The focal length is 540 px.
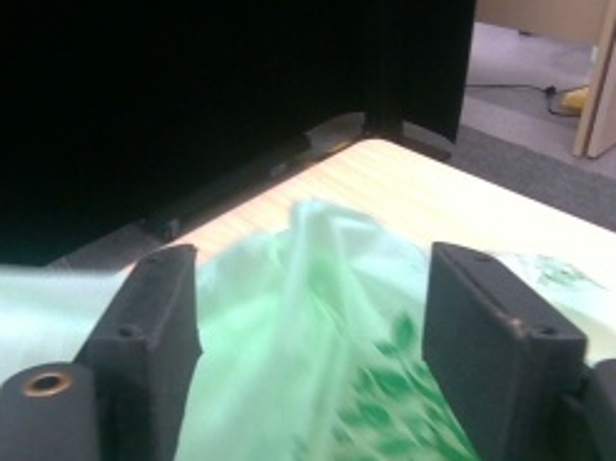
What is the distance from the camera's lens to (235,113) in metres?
1.472

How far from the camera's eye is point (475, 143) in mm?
1847

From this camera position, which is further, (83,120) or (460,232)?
(83,120)

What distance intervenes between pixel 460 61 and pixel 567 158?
1.756 feet

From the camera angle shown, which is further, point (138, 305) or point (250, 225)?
point (250, 225)

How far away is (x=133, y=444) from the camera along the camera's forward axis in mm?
74

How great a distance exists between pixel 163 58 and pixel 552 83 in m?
1.555

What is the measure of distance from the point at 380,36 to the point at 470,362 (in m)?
1.533

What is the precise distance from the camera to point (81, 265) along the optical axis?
145.6cm

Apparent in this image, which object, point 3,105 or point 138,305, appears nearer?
point 138,305

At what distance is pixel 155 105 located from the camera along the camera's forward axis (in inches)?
51.03

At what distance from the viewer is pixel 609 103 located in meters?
1.633

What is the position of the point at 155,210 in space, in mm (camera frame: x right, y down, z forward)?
(-415, -54, 1448)

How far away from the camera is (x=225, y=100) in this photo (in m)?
1.428

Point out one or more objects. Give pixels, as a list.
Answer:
- bag (322,357)

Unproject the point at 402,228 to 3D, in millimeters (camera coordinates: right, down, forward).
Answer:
(82, -2, 487)

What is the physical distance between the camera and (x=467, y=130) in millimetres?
1923

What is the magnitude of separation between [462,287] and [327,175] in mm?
483
